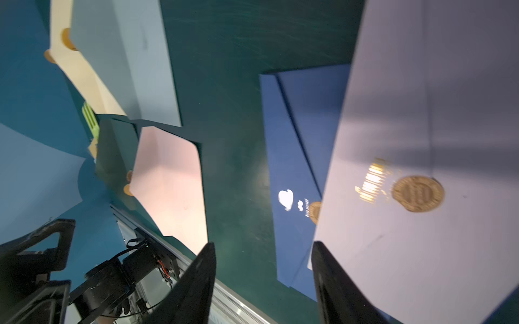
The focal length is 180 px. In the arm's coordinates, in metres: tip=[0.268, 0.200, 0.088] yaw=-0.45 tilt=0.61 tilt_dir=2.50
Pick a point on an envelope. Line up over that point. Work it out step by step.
Envelope: pixel (303, 95)
Spot straight below the gripper: (313, 185)
Offset right in the picture ≈ -0.016 m
Offset up in the picture ≈ 0.070 m
Picture right, in the arm's axes = (cos(yaw), sin(yaw)) = (cos(-0.45), sin(-0.45)) = (0.900, -0.435)
Picture up, in the arm's axes = (-sin(yaw), cos(yaw)) = (0.435, 0.900)
Move = offset right × picture right + offset up × picture up = -0.016 × (0.900, -0.435) + 0.070 × (0.435, 0.900) = (0.016, 0.070) m
Target = tip + move = (0.268, 0.200) + (0.016, 0.070) = (0.284, 0.270) m
Distance to move = √(0.016² + 0.070²) = 0.072 m
Lined up to begin with (within 0.02 m)? 0.072 ≥ 0.02, so no
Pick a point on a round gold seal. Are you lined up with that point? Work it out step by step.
Round gold seal: pixel (419, 192)
Spot straight below the gripper: (313, 185)
Offset right in the picture ≈ 0.066 m
Offset up in the picture ≈ 0.017 m, ignoring height (the point only appears below the landing spot because of the viewpoint)
Picture right, in the arm's axes = (cos(yaw), sin(yaw)) = (cos(-0.45), sin(-0.45)) = (0.900, -0.435)
Picture up, in the arm's axes = (-sin(yaw), cos(yaw)) = (0.435, 0.900)
Move = offset right × picture right + offset up × picture up = 0.066 × (0.900, -0.435) + 0.017 × (0.435, 0.900) = (0.067, -0.013) m
Target = tip + move = (0.268, 0.200) + (0.067, -0.013) = (0.335, 0.187) m
Distance to move = √(0.067² + (-0.013)²) = 0.068 m
Lined up (within 0.02 m)? 0.068 ≥ 0.02, so no
